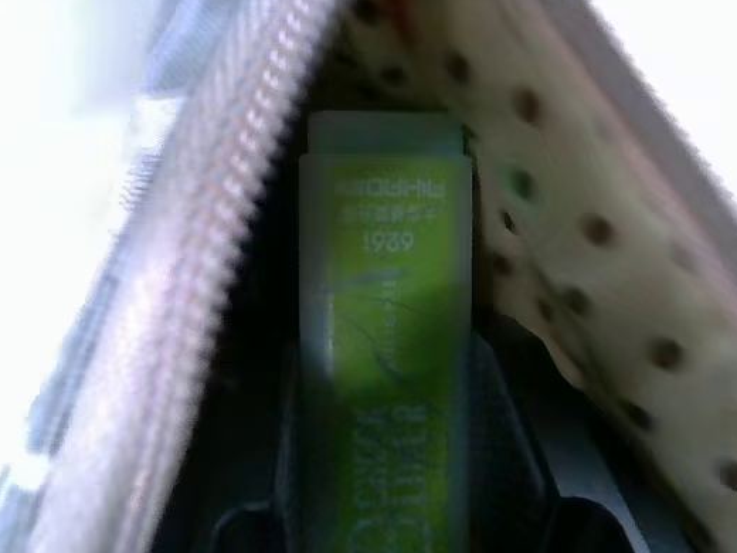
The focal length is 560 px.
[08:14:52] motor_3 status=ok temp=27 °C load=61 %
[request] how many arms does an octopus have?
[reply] eight arms
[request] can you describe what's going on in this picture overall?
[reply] it's a close-up looking into an open zippered pouch with a cream lining covered in dark dots. a slim green item with a see-through casing and printed text sits in the middle, with dark gripper parts around its lower end. the background at the edges is very bright and washed out.
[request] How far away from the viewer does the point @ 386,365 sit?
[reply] 7.0 cm.
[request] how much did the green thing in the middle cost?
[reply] i can't tell its price from a photo.
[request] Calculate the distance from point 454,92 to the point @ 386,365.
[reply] 3.6 cm.
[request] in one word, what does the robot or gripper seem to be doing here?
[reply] grasping
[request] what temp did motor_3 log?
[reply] 27 °C
